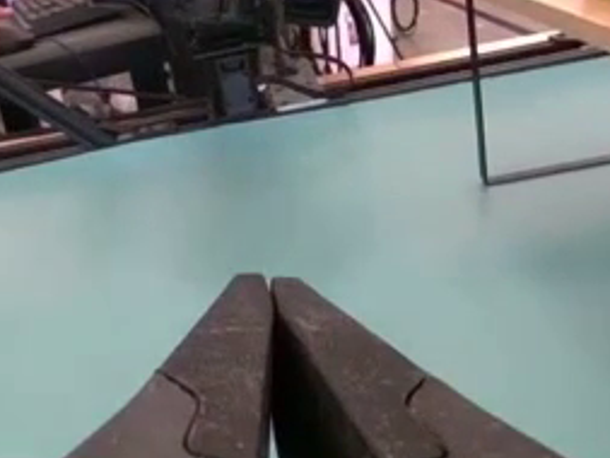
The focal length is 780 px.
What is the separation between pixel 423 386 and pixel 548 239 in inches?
17.94

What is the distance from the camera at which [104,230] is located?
61.9 cm

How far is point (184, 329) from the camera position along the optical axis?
0.472 m

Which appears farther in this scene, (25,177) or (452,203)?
(25,177)

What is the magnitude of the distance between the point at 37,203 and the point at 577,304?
466 millimetres

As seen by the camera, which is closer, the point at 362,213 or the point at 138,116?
the point at 362,213

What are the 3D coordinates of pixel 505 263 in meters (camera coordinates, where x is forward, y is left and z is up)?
(0.489, -0.118, -0.020)

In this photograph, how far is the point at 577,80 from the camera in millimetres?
777

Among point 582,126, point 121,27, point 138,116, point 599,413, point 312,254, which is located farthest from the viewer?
point 121,27

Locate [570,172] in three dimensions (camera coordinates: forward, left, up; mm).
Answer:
(598, -191, 43)

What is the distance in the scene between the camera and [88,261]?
56.9cm

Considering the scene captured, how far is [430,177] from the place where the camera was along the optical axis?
0.624 metres

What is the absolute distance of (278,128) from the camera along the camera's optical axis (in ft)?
2.570

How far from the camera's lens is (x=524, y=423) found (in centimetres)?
36.5

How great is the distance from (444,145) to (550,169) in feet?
0.332

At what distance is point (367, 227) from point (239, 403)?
49.4 cm

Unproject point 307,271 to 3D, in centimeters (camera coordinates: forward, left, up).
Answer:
(51.5, 0.0, -2.7)

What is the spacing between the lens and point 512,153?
64.9cm

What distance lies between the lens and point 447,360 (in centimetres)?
41.1

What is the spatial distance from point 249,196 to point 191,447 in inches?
22.82

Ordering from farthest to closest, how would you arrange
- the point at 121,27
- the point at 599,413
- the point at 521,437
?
the point at 121,27
the point at 599,413
the point at 521,437

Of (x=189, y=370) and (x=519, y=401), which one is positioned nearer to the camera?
(x=189, y=370)

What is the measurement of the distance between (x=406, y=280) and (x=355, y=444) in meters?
0.424
